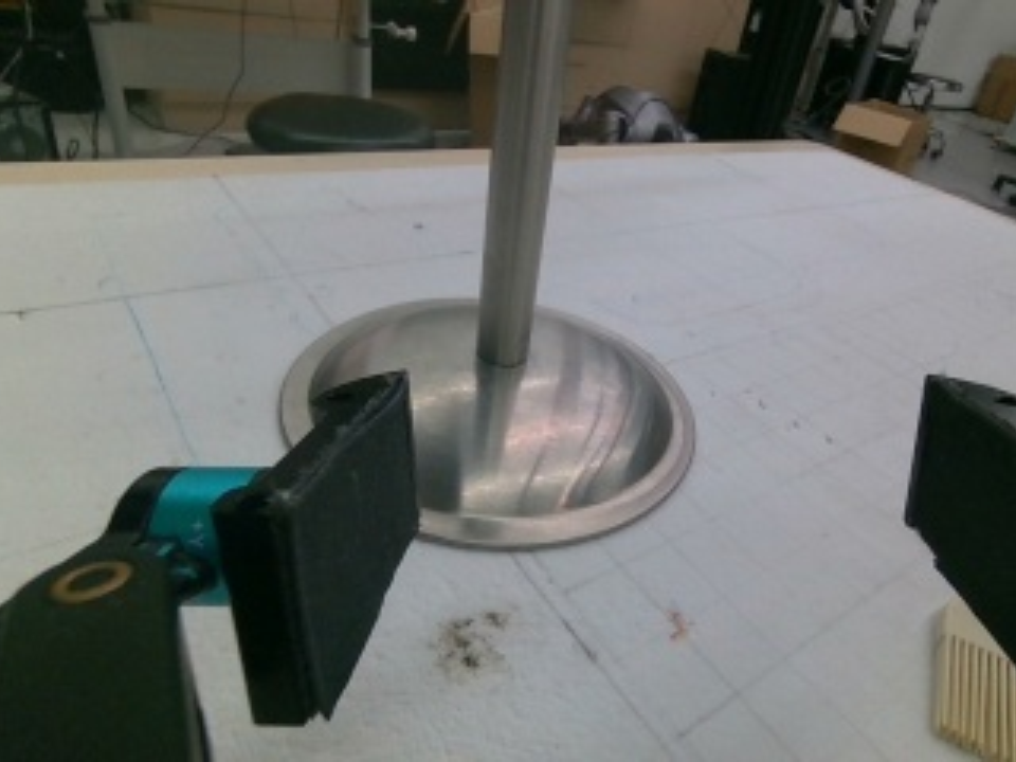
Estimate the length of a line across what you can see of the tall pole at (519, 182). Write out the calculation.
True size ≈ 1.7 cm
Edges: (491, 179), (548, 185)
Apparent size = √((548 - 491)² + (185 - 179)²) = 57 px
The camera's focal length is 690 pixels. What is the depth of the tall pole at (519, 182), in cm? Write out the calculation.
Distance = focal length · true size / apparent size = 690 · 1.7 / 57 = 20.6 cm
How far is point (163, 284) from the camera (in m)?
0.288
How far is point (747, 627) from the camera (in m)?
0.192
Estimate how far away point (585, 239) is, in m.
0.407
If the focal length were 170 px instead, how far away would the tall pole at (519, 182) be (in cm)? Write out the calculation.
Distance = focal length · true size / apparent size = 170 · 1.7 / 57 = 5.1 cm
